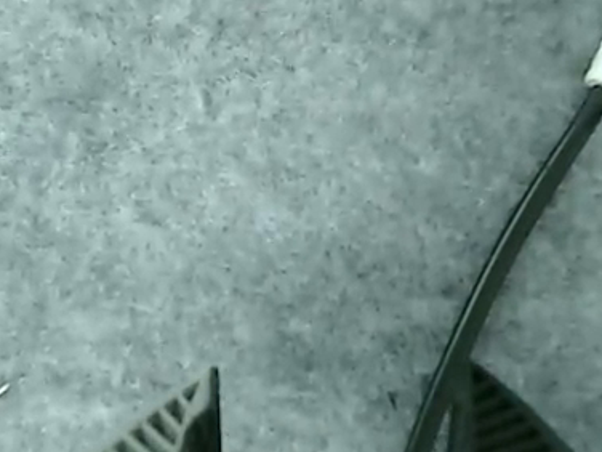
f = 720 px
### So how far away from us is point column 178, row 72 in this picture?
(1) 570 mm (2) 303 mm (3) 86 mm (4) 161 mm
(4)

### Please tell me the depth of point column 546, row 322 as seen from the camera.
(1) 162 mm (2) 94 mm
(1)

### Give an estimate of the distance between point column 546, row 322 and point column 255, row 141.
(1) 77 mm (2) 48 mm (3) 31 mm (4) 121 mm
(1)

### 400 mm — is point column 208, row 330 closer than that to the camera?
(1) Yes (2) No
(1)

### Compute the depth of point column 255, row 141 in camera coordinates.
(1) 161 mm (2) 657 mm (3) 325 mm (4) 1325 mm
(1)

